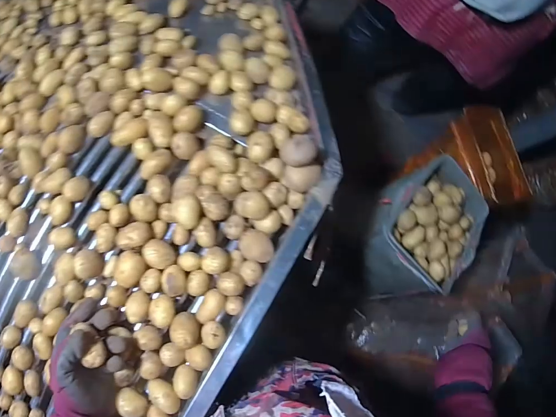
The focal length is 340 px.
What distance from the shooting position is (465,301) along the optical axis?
911 millimetres

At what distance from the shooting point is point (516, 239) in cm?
77.3

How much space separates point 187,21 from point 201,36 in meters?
0.05

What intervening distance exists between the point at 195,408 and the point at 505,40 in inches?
40.75

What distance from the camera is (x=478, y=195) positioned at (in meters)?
0.74

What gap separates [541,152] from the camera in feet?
4.51

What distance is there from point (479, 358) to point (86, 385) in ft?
1.89

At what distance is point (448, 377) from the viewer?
44.5 centimetres

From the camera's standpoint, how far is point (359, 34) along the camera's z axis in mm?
1016

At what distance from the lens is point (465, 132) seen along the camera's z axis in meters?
0.82

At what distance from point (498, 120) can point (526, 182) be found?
20.8cm

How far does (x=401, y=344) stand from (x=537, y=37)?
3.193ft

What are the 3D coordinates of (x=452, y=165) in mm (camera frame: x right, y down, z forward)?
(418, -117, 744)

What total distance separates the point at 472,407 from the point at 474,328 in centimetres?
25.6

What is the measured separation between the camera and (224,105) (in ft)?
1.85

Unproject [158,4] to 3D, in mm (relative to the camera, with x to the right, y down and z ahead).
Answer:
(-248, -448, 602)

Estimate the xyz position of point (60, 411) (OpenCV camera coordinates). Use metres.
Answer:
(-0.259, 0.226, 0.285)

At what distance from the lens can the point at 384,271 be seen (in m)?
0.79
